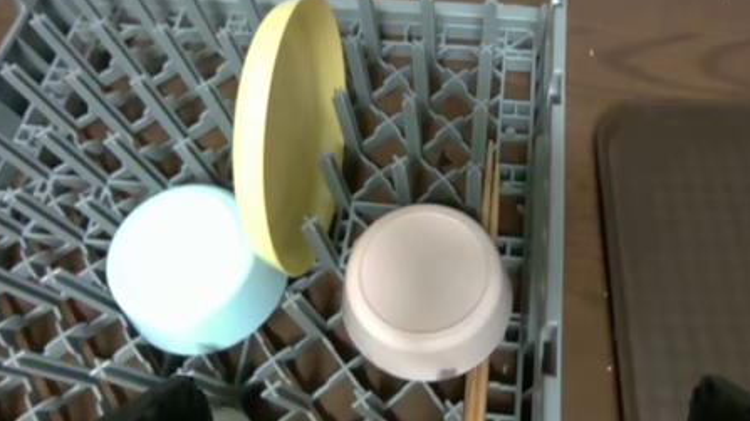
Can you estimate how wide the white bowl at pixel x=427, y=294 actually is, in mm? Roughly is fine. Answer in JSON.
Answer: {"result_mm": 105}
